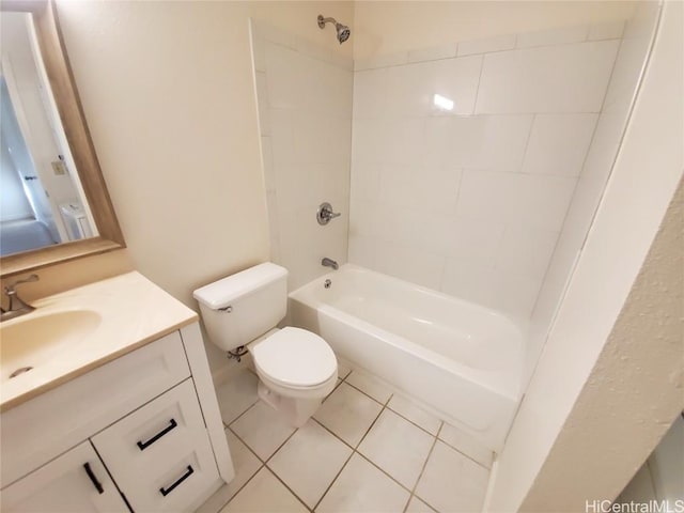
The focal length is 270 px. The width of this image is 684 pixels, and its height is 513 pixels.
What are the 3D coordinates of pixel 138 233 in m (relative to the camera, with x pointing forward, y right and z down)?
(1.05, -0.80, -0.09)

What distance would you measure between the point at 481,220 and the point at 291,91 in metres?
1.30

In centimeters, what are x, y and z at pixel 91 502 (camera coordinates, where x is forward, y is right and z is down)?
(71, -67, 66)

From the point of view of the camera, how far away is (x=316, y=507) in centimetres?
105

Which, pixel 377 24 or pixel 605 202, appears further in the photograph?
pixel 377 24

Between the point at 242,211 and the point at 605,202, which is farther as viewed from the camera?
the point at 242,211

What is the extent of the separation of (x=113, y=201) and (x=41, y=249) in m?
0.25

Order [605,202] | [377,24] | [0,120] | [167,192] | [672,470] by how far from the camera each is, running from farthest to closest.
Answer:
[377,24] > [167,192] > [0,120] > [605,202] > [672,470]

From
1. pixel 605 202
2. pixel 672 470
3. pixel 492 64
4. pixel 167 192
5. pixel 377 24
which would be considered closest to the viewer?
pixel 672 470

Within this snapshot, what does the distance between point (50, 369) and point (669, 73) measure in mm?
1255

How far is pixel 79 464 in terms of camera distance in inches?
26.1

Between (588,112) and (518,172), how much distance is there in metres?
0.34

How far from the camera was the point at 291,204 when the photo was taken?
5.27 ft

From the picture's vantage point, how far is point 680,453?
1.26ft

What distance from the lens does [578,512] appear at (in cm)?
44

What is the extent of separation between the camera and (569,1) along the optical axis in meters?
1.15

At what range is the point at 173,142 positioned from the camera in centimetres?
106

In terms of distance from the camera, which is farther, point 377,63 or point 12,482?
point 377,63

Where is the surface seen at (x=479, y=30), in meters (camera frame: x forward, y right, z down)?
(1.35, 0.70, -1.14)

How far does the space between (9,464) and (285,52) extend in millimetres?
1701

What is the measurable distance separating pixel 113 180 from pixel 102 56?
1.26 ft

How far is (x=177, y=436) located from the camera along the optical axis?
866 mm

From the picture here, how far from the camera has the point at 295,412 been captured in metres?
1.32
